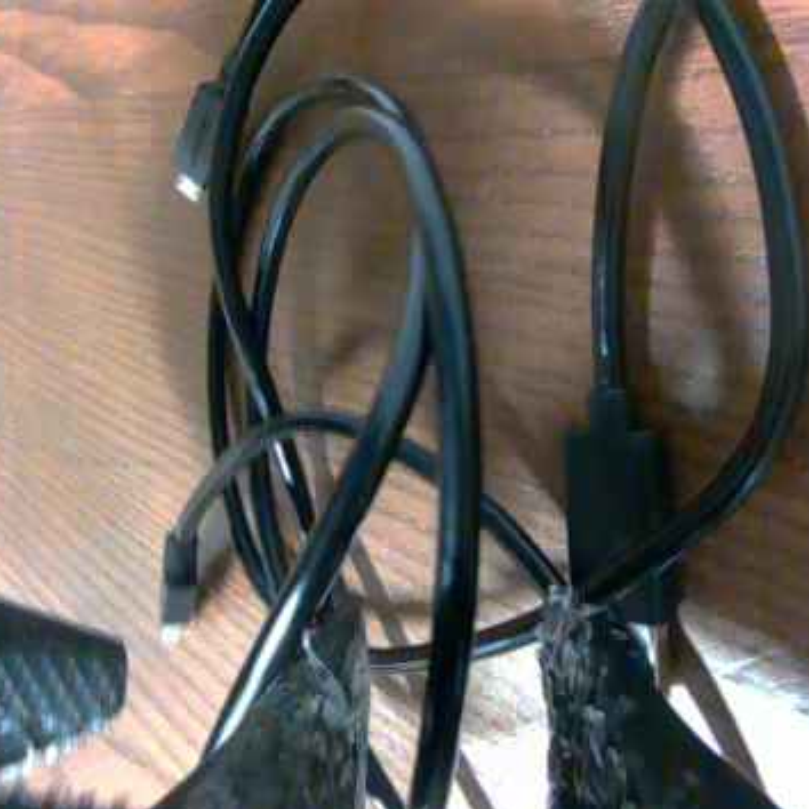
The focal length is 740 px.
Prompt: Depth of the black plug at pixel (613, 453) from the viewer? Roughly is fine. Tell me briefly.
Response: 4 inches or so.

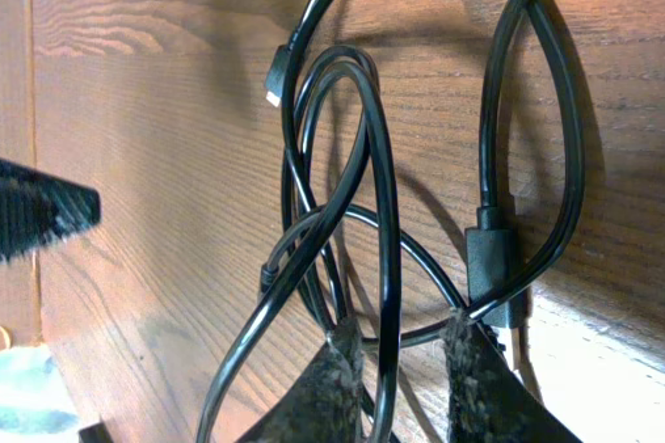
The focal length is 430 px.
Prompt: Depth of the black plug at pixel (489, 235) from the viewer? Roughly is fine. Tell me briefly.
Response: 4 inches or so.

